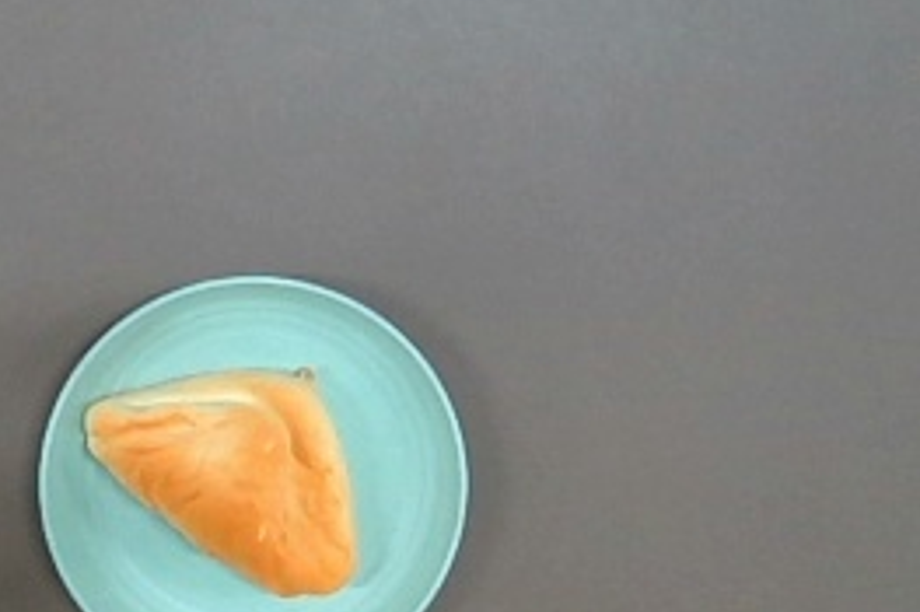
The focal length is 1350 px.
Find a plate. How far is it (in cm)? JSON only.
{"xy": [162, 599], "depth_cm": 65.2}
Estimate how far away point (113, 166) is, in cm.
64.1
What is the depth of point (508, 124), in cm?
64.1
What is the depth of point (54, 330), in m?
0.648
